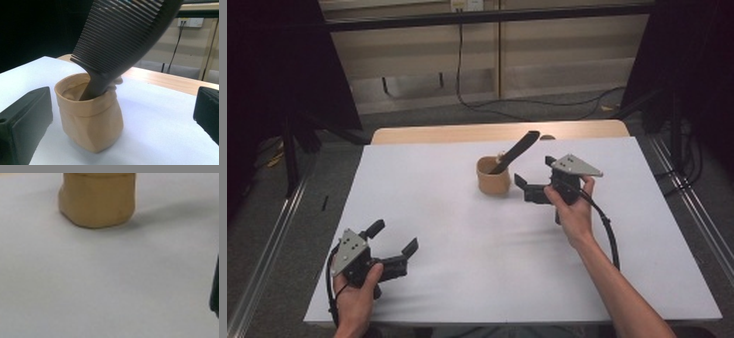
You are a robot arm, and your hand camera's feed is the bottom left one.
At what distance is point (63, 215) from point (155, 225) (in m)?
0.103

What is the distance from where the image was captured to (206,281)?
301 millimetres

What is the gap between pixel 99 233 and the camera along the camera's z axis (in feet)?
1.108

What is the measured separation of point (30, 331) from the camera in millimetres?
204

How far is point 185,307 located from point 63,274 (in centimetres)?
9.6

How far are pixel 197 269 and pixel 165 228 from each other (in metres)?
0.079

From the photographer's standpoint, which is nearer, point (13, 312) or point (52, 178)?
point (13, 312)

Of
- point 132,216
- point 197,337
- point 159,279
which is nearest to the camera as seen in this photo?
point 197,337

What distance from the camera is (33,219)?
1.111ft

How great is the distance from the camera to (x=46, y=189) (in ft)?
1.374

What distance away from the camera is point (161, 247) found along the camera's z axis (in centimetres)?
33.8

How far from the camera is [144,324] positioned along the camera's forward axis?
0.236m

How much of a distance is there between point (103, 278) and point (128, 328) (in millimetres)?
56

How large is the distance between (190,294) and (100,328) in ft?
0.296

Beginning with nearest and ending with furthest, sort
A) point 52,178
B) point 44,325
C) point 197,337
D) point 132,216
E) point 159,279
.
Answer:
point 44,325
point 197,337
point 159,279
point 132,216
point 52,178

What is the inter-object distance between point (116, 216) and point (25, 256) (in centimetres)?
11.7

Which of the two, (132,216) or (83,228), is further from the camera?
(132,216)

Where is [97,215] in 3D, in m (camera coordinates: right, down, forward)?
(-0.013, -0.042, 0.335)

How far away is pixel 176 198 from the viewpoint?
0.471m

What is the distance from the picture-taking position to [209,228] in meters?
0.400

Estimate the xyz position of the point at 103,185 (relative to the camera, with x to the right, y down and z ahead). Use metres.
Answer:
(-0.007, -0.069, 0.320)

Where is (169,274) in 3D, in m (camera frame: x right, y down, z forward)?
(0.049, 0.015, 0.298)

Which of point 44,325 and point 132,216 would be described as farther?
point 132,216
